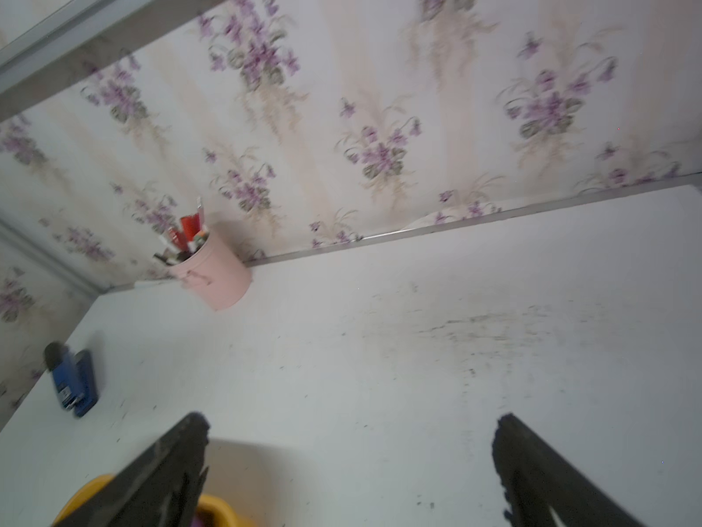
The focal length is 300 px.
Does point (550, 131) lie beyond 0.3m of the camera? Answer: yes
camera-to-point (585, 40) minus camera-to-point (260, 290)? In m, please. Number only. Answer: -0.176
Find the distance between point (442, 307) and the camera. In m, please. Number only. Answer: 0.387
